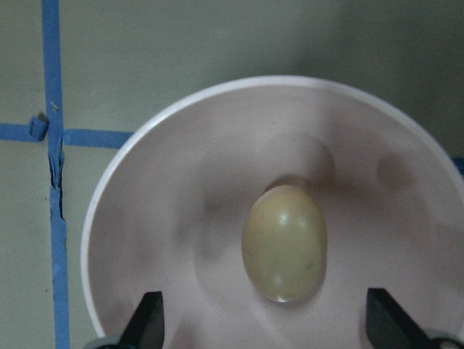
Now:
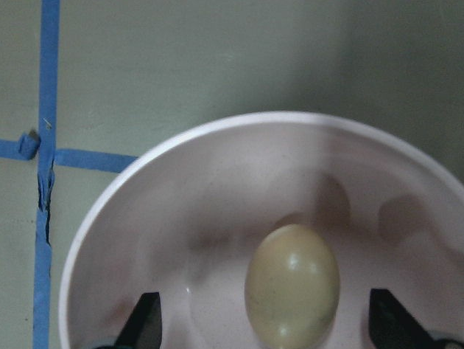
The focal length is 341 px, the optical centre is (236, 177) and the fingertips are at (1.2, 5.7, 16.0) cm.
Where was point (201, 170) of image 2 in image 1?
[198, 138]
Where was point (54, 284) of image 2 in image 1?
[71, 256]
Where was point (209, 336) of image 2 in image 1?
[215, 293]
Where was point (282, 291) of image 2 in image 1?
[274, 243]
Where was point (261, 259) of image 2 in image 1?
[256, 217]
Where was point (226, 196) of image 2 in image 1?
[224, 163]
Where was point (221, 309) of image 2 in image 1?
[225, 269]
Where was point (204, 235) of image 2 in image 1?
[205, 201]
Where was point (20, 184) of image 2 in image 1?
[32, 165]
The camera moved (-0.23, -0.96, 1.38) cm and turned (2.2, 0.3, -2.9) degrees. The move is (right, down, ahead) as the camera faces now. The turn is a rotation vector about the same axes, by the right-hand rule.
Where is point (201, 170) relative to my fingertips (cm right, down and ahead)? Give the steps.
In image 1: (198, 138)
Lens distortion: small
With the camera's turn undone = (198, 138) rotated by (-2.2, -0.3, 2.9) degrees = (198, 149)
Shift in y = 149 - 170 = -21 px
Pixels from centre = 149 - 177 = -28 px
Depth = (focal length * move down - pixels from centre * move ahead) / shift = (341 * (-0.96) - (-28) * 1.38) / (-21) = (-327.36 - (-38.64)) / (-21) = -288.72 / (-21) = 13.7 cm
Right of the camera = (x - centre x) * depth / focal length = (201 - 236) * 13.7 / 341 = -1.4 cm
Down from the camera = (y - centre y) * depth / focal length = (170 - 177) * 13.7 / 341 = -0.3 cm
Offset = (right, down, depth) - fingertips = (-1.4, -0.3, 13.7) - (1.2, 5.7, 16.0) = (-2.6, -6.0, -2.3) cm
Is that point where the fingertips would close? no
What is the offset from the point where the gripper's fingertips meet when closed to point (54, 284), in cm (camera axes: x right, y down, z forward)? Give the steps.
In image 1: (71, 256)
Lens distortion: small
With the camera's turn undone = (71, 256) rotated by (-2.2, -0.3, 2.9) degrees = (63, 262)
Shift in y = 262 - 284 = -22 px
Pixels from centre = 262 - 177 = 85 px
Depth = (focal length * move down - pixels from centre * move ahead) / shift = (341 * (-0.96) - 85 * 1.38) / (-22) = (-327.36 - 117.3) / (-22) = -444.66 / (-22) = 20.2 cm
Right of the camera = (x - centre x) * depth / focal length = (54 - 236) * 20.2 / 341 = -10.8 cm
Down from the camera = (y - centre y) * depth / focal length = (284 - 177) * 20.2 / 341 = 6.3 cm
Offset = (right, down, depth) - fingertips = (-10.8, 6.3, 20.2) - (1.2, 5.7, 16.0) = (-12.0, 0.6, 4.2) cm
Is that point where the fingertips would close? no
